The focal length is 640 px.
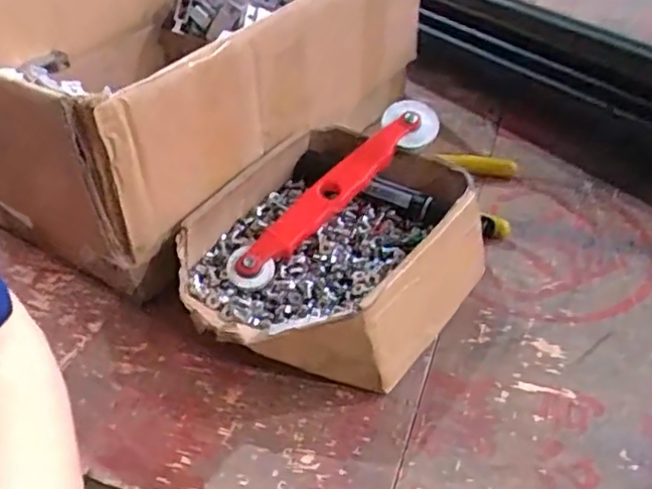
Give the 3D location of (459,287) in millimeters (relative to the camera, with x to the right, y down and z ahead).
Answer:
(91, 29, 437)

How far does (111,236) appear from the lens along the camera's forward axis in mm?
416

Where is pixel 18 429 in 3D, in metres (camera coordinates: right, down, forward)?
(-0.131, 0.079, 0.274)

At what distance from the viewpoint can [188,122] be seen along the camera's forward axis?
400mm

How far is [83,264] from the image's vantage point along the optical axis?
46.9cm

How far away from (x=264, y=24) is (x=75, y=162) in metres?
0.16

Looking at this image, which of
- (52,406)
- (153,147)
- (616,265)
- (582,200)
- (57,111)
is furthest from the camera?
(582,200)

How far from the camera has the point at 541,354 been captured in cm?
41.8

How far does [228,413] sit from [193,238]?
12.3 centimetres

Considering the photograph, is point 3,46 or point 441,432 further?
point 3,46

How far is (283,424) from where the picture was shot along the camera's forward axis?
38.3cm

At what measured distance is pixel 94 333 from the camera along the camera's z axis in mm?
438

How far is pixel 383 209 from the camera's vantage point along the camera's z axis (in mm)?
495

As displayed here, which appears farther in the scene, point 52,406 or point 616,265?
point 616,265

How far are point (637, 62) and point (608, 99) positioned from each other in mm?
37

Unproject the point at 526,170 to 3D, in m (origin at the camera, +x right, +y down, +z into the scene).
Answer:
(0.180, -0.066, 0.576)

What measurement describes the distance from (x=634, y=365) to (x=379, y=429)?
6.73 inches

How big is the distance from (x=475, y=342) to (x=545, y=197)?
0.18m

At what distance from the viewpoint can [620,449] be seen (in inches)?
14.29

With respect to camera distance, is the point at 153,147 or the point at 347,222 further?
the point at 347,222

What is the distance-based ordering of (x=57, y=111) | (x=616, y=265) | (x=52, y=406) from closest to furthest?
(x=52, y=406) < (x=57, y=111) < (x=616, y=265)

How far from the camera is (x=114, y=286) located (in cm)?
46.2

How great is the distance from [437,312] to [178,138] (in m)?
0.20
